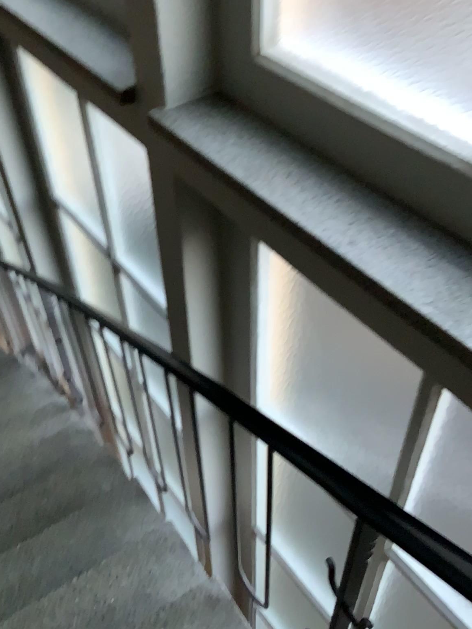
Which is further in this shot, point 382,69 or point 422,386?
point 422,386

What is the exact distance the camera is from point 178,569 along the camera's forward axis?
2087 millimetres

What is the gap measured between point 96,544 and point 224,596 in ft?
1.90

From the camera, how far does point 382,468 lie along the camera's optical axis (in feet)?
5.77

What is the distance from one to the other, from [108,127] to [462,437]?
5.49ft

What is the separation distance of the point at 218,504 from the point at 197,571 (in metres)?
0.75

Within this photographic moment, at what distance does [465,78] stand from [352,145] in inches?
10.8

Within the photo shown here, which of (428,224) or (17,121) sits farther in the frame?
(17,121)

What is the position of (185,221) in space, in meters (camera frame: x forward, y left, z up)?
(1.78, 0.14, 0.26)

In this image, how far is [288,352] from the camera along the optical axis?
6.85 ft

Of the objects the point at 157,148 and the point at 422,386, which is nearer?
the point at 422,386

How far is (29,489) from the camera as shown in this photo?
2754mm

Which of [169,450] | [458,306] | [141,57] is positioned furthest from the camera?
[169,450]

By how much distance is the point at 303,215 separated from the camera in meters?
1.21

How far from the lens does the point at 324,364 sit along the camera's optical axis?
1.83 meters

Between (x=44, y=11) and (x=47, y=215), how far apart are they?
5.08 feet

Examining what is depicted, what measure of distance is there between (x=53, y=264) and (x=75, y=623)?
207cm

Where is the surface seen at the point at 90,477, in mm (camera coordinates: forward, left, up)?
(2704, 603, -674)

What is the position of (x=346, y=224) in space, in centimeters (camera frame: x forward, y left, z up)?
(118, -20, 16)

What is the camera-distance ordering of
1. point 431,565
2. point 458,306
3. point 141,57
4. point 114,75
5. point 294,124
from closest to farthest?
point 431,565, point 458,306, point 294,124, point 141,57, point 114,75

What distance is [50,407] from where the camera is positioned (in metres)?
3.51

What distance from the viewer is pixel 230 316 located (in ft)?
7.11

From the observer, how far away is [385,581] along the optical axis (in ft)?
7.38
